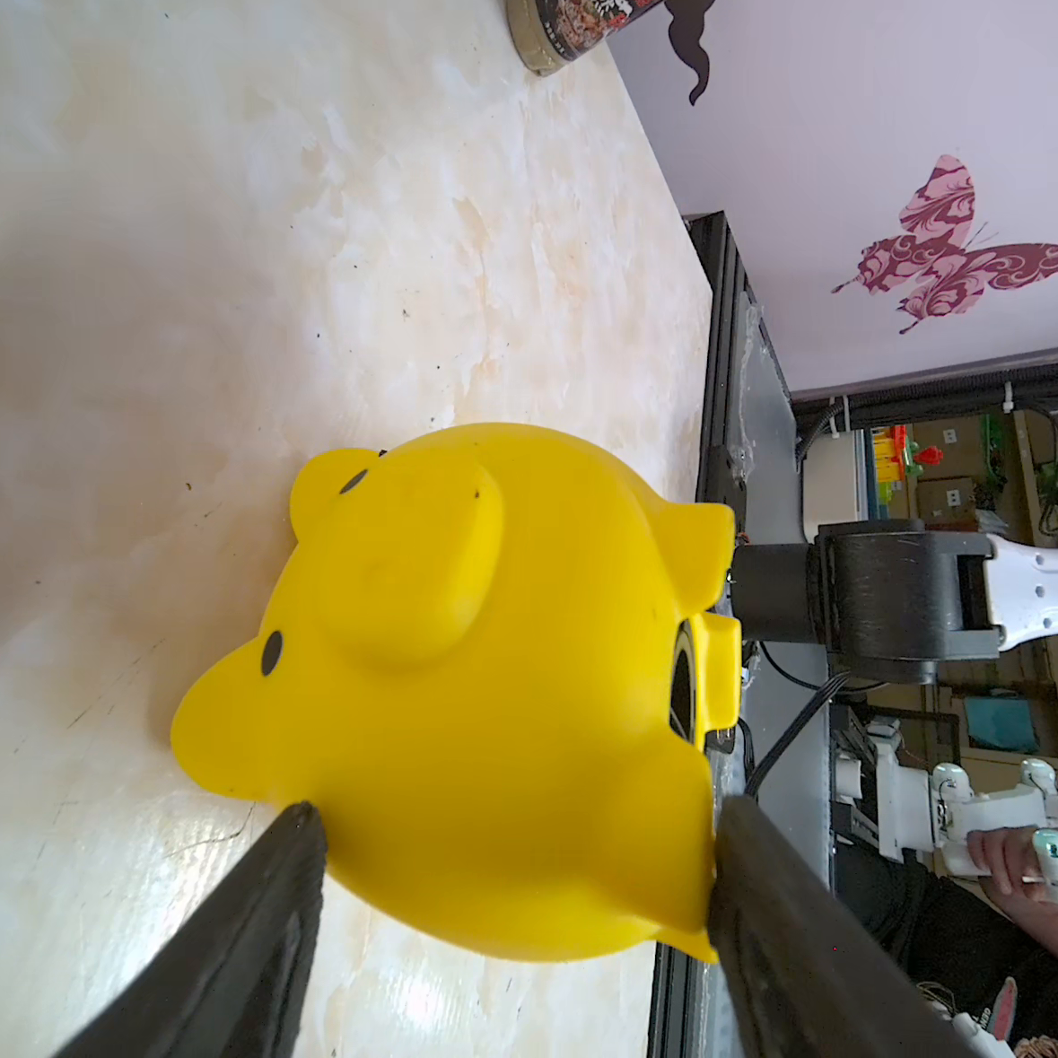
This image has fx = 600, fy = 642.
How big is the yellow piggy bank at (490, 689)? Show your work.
Physical size ≈ 13.6 cm
Opposite edges: (216, 664), (736, 712)
Apparent size = √((736 − 216)² + (712 − 664)²) = 522 px
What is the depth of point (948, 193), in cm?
49.6
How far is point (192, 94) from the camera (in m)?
0.143
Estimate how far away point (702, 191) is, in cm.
52.9
